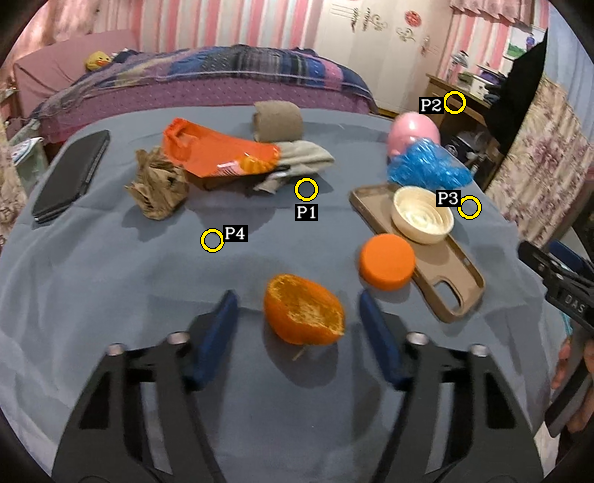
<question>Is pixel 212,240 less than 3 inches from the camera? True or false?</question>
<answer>False.</answer>
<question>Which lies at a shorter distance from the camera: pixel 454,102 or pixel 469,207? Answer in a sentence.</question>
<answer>Between pixel 454,102 and pixel 469,207, the lens is nearest to pixel 469,207.</answer>
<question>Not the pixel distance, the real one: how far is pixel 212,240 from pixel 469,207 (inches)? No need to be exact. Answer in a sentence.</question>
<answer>Taking depth into account, pixel 212,240 and pixel 469,207 are 12 inches apart.</answer>
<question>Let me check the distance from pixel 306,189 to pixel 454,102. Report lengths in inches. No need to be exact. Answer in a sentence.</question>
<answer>Pixel 306,189 and pixel 454,102 sit about 82 inches from each other.</answer>
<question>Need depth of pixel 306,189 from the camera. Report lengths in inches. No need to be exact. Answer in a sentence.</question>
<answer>The z-distance from the camera to pixel 306,189 is 8 inches.</answer>
